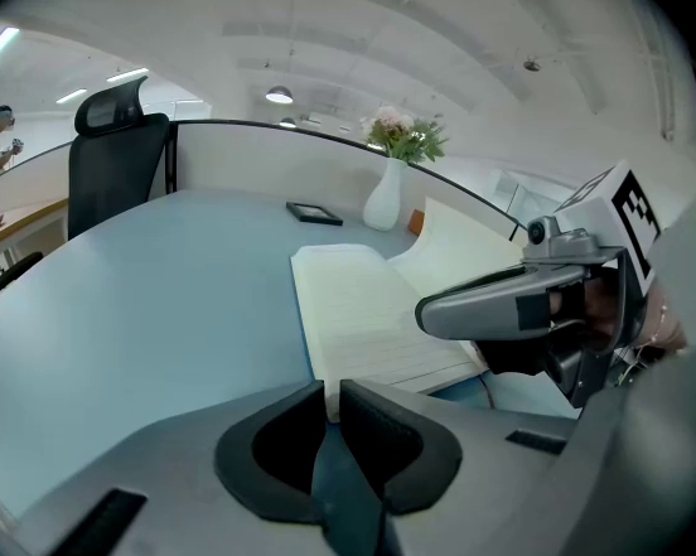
Input: How far away from the viewer does the point at (228,315) sit in centimeters? Digits only.
Output: 13.7
Input: How far away from the viewer does the point at (333,194) sit in centimeters? Digits only.
Output: 68.3
Input: How far away from the viewer does the point at (208,295) sit in centimeters? Digits only.
Output: 14.8
Input: How far away from the viewer does the point at (482,325) sit in centimeters? Digits only.
Output: 9.5
